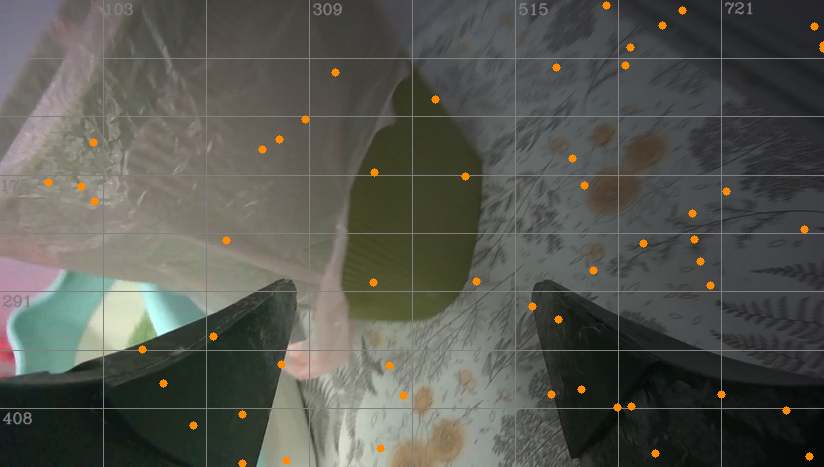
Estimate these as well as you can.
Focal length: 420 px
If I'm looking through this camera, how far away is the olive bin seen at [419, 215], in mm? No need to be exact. 314
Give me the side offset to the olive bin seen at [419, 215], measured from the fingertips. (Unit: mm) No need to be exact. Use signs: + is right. +3
